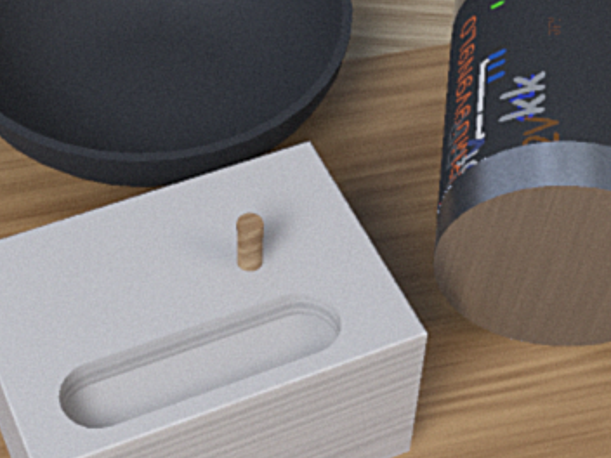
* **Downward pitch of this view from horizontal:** 51 deg
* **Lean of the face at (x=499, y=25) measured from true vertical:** 49 deg
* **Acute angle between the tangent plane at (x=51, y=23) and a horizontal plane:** 36 deg
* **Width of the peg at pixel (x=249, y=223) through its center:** 0.007 metres
